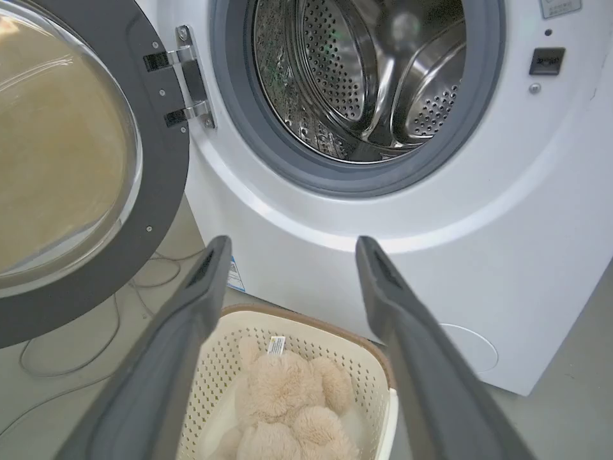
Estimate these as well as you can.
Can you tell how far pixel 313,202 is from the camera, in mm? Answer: 474 mm.
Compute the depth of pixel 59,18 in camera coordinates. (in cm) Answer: 30.8 cm.
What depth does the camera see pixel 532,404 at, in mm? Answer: 496 mm.
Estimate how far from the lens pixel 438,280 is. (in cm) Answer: 42.4 cm.
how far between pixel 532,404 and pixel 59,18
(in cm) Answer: 81.6 cm.
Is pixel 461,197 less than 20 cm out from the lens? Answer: No.
